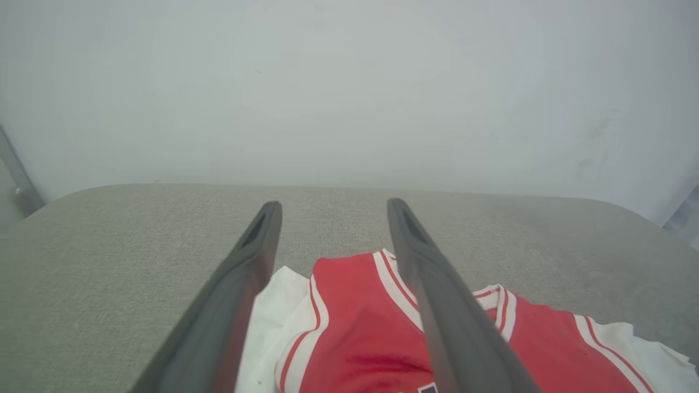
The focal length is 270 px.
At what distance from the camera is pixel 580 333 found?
0.244 metres

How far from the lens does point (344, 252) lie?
0.321 m

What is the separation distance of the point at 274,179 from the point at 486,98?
521 millimetres

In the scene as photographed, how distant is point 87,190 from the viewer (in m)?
0.428

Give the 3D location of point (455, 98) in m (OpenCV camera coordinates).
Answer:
(0.239, -0.198, 0.586)

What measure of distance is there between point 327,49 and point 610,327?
22.50 inches

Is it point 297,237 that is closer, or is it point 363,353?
point 363,353

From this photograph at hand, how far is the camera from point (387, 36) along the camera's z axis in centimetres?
51.2

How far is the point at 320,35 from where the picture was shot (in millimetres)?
500

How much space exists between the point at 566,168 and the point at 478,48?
44.2 centimetres

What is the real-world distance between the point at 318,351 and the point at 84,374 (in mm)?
179

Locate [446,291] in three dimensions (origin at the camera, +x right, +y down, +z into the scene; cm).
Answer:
(2.5, 2.6, 6.5)

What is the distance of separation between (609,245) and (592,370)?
286 millimetres

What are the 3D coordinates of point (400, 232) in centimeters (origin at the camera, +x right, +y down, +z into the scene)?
(1.7, 1.4, 8.7)

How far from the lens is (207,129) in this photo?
56.6 cm

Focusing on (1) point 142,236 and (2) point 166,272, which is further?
(1) point 142,236

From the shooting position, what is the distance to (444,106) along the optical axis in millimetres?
592

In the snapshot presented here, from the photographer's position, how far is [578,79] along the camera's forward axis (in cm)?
59.1

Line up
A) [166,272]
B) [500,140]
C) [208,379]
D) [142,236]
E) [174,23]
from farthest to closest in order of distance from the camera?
[500,140], [174,23], [142,236], [166,272], [208,379]

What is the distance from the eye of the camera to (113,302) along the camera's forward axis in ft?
0.790

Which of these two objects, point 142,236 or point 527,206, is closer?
point 142,236

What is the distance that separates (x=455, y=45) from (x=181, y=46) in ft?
1.740

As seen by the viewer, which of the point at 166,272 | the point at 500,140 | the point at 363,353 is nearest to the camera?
the point at 363,353
